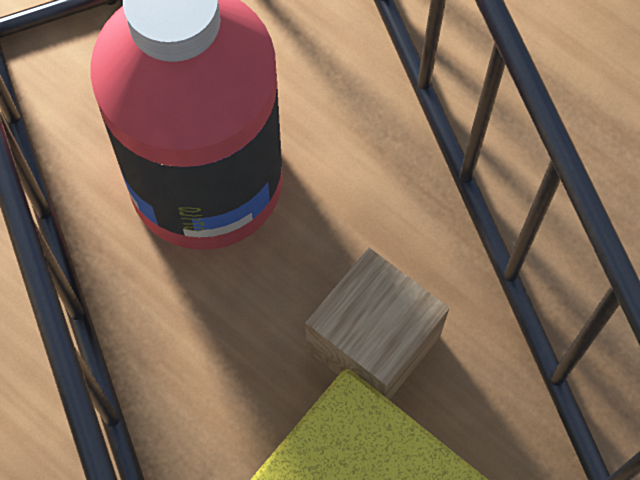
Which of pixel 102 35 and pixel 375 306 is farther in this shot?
pixel 375 306

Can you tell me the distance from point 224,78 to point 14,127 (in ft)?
0.480

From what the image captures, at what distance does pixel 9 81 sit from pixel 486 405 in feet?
0.789

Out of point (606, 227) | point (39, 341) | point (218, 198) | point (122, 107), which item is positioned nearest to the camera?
point (606, 227)

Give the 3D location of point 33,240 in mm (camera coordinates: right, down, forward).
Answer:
(-87, 0, 401)

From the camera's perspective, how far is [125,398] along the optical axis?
0.519m

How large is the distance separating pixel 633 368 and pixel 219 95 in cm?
20.5

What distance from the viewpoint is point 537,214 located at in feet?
1.502

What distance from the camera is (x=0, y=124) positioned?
416mm

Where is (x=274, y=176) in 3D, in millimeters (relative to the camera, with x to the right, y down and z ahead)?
(-18, -25, 520)

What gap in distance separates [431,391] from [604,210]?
0.141 meters

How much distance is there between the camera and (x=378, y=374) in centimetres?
48.3

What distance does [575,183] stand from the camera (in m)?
0.408

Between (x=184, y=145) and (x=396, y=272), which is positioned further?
(x=396, y=272)

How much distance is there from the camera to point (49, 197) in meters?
0.540

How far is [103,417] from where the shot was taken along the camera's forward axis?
0.490 metres

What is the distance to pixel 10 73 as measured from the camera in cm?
56.9
